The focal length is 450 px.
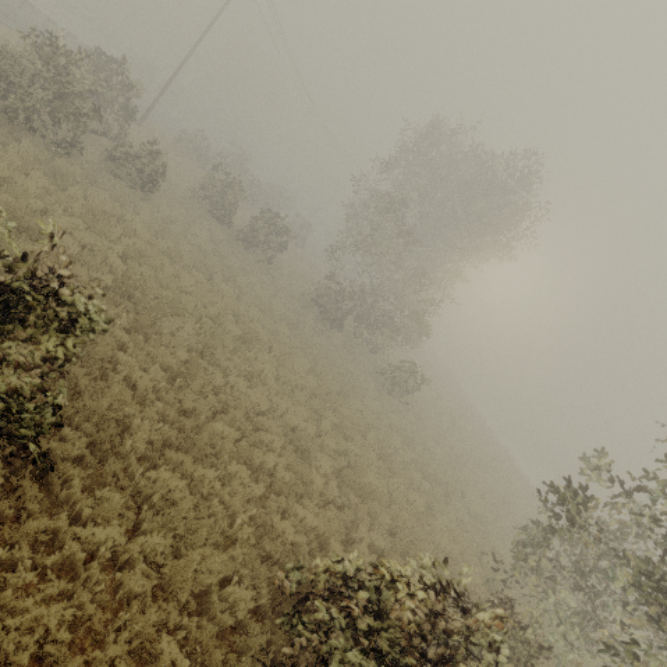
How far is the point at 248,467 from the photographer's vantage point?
31.5 feet

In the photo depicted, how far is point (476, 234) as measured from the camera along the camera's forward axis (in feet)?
83.3

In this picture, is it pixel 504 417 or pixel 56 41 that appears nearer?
pixel 56 41

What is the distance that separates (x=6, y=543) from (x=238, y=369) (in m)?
7.77

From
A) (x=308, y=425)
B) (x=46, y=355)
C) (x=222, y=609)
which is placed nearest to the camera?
(x=46, y=355)

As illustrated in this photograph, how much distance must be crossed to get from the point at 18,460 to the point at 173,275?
1017 centimetres

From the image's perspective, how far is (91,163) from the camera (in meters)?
16.2

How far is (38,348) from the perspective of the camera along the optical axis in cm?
474

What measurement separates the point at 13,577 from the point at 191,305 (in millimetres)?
9177

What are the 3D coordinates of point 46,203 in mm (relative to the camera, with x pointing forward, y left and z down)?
(11512, 7653, -3445)

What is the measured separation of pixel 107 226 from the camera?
13.0 metres

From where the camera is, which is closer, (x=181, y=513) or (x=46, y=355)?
(x=46, y=355)

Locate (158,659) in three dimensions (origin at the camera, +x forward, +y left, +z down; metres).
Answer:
(4.91, 2.05, 3.80)

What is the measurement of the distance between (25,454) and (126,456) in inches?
91.0

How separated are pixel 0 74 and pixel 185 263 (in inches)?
293

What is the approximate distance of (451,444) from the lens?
83.3 ft

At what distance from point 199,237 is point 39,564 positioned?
664 inches

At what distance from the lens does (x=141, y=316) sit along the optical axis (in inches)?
406

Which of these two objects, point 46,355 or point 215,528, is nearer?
point 46,355

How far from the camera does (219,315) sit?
1402 centimetres

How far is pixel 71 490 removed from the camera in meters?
5.65

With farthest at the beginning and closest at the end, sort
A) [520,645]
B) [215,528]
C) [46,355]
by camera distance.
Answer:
[520,645] > [215,528] > [46,355]
